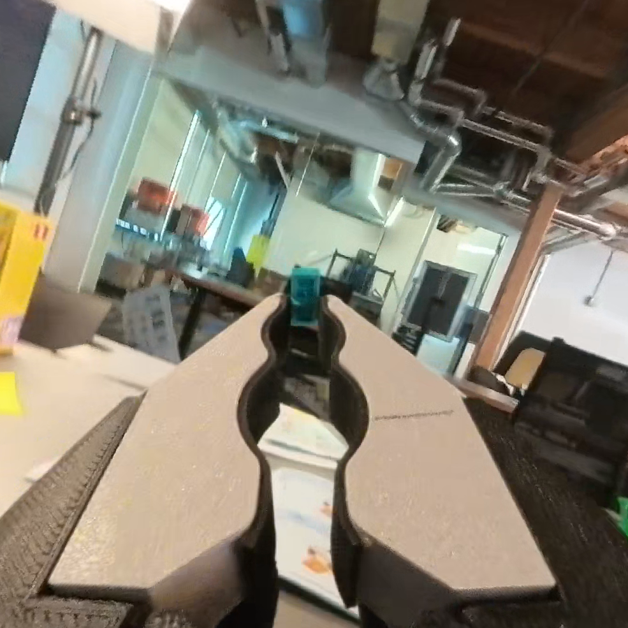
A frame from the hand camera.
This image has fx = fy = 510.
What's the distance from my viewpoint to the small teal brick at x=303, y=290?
0.5 ft
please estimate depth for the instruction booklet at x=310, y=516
1.2 ft
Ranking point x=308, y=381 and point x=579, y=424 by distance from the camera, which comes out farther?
point x=308, y=381
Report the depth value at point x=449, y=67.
16.2 ft
